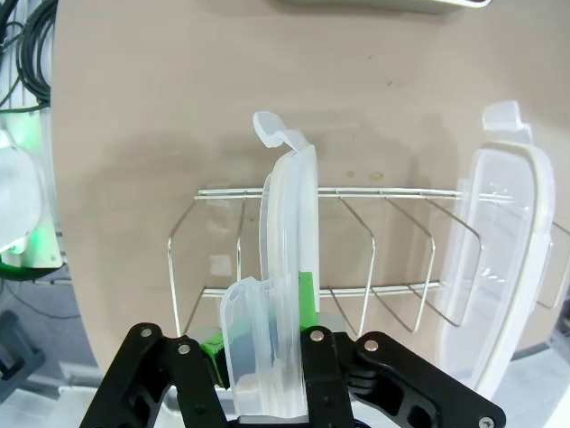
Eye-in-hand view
Q1. What's the spatial distance between the surface at <170, 143> and the surface at <224, 353> (inches)? Roughly is fine.
A1. 8in

Q2. Tell me which of the surface at <47, 348> and the surface at <170, 143> is more distant from the lens.
A2. the surface at <47, 348>

Q3. If I drew a straight line from the surface at <47, 348> to the surface at <43, 357>, how long would it be (inches)? Roughly is fine.
A3. 4in

Q4. From this vantage point, how far off is the surface at <43, 357> (inches)? Roughly is fine.
A4. 51in

